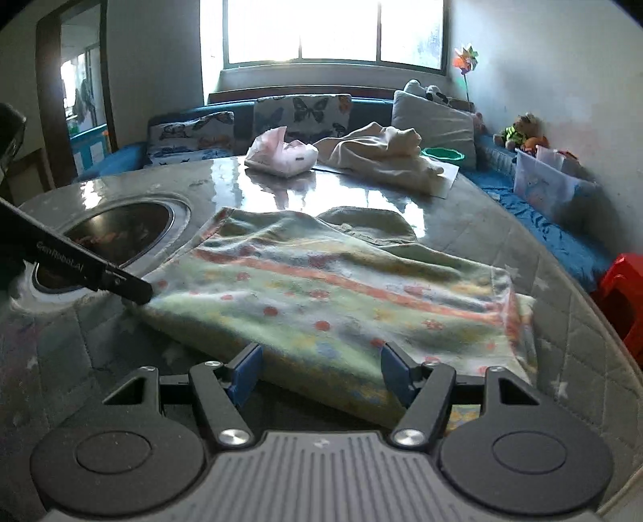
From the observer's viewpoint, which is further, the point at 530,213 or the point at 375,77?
the point at 375,77

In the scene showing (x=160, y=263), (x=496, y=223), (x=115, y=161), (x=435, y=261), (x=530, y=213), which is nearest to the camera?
(x=435, y=261)

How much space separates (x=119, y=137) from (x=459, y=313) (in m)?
2.48

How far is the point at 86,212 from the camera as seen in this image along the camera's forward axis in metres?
0.41

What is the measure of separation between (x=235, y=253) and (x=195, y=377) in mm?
179

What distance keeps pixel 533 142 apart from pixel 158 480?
1.92 metres

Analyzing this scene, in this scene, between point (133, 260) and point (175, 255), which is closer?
point (175, 255)

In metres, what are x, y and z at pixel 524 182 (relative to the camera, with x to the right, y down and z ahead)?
(1.028, -0.489, 1.208)

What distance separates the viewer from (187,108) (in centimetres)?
168.6

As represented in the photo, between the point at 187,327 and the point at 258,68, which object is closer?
the point at 187,327

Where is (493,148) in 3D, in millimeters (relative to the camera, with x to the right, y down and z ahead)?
(1054, -801, 1498)

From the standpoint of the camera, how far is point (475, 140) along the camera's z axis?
65.83 inches

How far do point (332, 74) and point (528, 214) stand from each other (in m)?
1.95

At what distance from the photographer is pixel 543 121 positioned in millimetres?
1210

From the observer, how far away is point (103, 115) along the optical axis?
2.76 meters

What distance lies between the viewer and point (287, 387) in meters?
0.16

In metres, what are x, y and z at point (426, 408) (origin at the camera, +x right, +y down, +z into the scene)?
(0.026, 0.033, 0.067)

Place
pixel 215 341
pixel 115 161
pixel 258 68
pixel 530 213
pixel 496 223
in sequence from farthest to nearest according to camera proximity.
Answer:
pixel 258 68, pixel 115 161, pixel 530 213, pixel 496 223, pixel 215 341

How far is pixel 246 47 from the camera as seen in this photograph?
2010mm

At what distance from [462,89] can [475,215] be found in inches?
95.40

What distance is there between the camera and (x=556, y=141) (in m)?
1.15

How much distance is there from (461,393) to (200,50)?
2261mm

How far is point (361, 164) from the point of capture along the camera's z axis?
465 mm
